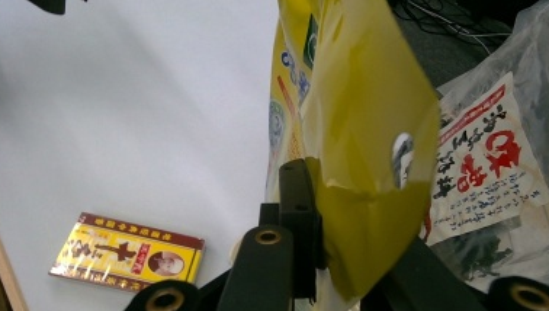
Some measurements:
Is the yellow-green spouted pouch located at (356, 112) located more distant from the camera compared to the red-and-white label located at (498, 159)? Answer in JSON.
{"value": false}
Is the flat red-and-yellow box located at (127, 252) located more distant from the camera compared to pixel (474, 259)? Answer in JSON.
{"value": true}
Is pixel (147, 172) located more distant from the camera compared to pixel (98, 18)? Answer in JSON.
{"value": false}
Is pixel (462, 63) located more distant from the camera compared to pixel (60, 112)? Answer in JSON.
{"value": true}
Is pixel (233, 239) located more distant from the camera compared to pixel (344, 61)? Answer in JSON.
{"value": true}
What is the direct line distance between the flat red-and-yellow box located at (127, 252) and pixel (474, 259) (inches)? Answer in JSON.
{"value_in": 11.0}
I need the actual distance from the red-and-white label located at (498, 159) to the yellow-green spouted pouch located at (356, 112), not the on-screen one. In inches, please. Answer in JSON.
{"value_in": 6.9}
